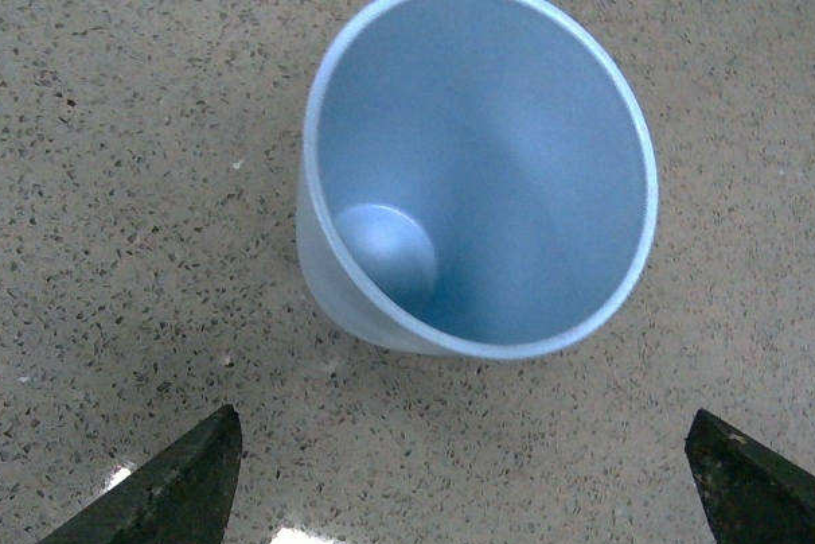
In this wrist-cam shot, is the blue cup at (x=479, y=187) right of the fingers?
yes
how far do the fingers have to go forward to get to the blue cup at (x=479, y=187)
Roughly 9.7 centimeters ahead of the tips.
The blue cup at (x=479, y=187) - up or down from the gripper's centerline in the wrist image?
Needs to go up.
